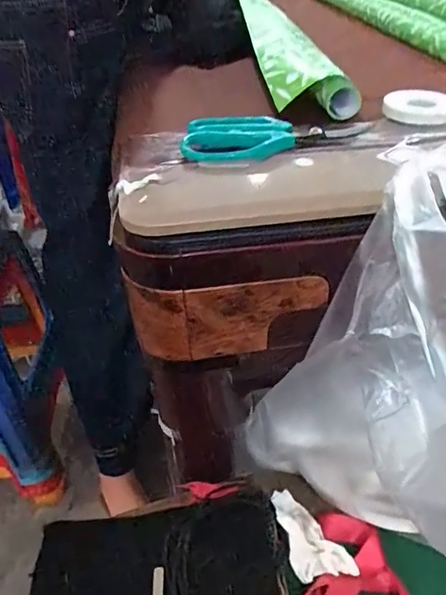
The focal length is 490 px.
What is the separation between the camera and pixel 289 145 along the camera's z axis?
1.224ft

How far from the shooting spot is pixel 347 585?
365 millimetres

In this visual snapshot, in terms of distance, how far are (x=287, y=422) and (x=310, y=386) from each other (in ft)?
0.14

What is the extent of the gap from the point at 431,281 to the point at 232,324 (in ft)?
0.48

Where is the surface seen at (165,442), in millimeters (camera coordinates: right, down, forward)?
(-117, 292, 997)

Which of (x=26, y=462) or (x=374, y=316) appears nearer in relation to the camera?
(x=374, y=316)

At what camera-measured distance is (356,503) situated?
1.242 feet

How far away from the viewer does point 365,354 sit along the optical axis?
28.3 centimetres

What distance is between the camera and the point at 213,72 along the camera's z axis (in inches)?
22.54

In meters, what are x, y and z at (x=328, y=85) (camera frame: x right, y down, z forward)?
(0.088, -0.176, 0.410)

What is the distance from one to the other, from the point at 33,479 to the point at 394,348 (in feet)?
2.79

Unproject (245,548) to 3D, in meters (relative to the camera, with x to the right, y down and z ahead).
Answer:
(0.017, 0.188, 0.368)

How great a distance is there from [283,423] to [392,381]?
0.423ft

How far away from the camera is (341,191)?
33.0 centimetres

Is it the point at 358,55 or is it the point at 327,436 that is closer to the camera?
the point at 327,436

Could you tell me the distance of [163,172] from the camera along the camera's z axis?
1.125ft

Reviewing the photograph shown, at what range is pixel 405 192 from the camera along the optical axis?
307 mm

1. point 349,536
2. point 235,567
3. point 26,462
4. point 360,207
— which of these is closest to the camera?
point 360,207

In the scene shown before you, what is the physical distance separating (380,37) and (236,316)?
0.53 m

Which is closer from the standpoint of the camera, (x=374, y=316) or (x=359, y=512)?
(x=374, y=316)

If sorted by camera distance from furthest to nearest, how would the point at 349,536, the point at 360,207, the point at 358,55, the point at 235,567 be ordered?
the point at 358,55
the point at 349,536
the point at 235,567
the point at 360,207

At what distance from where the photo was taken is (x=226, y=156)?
0.36 metres

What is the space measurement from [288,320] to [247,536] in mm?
166
